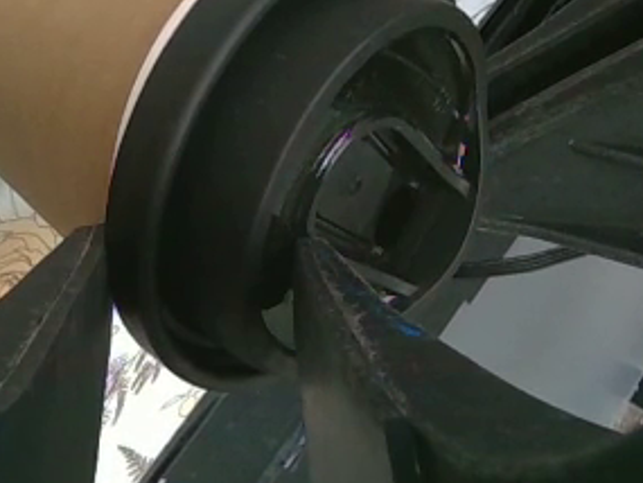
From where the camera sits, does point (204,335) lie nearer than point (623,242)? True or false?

true

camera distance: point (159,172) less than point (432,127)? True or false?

true

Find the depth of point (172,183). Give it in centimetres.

13.1 centimeters

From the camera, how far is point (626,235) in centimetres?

19.5 centimeters

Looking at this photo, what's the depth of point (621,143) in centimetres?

18.2 centimeters

